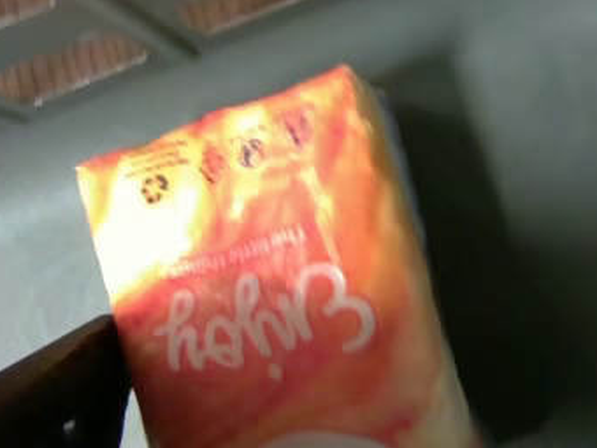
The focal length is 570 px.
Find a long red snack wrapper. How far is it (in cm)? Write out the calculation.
Pixel: (258, 245)
Edges: (125, 347), (421, 260)
Size in pixels = sqrt((421 - 125)^2 + (347 - 260)^2) = 309 px
Physical size ≈ 4.5 cm
Depth = focal length * physical size / size in pixels = 570 * 4.5 / 309 = 8.3 cm
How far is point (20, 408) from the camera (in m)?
0.070
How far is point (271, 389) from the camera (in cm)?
7.9
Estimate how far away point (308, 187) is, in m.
0.081
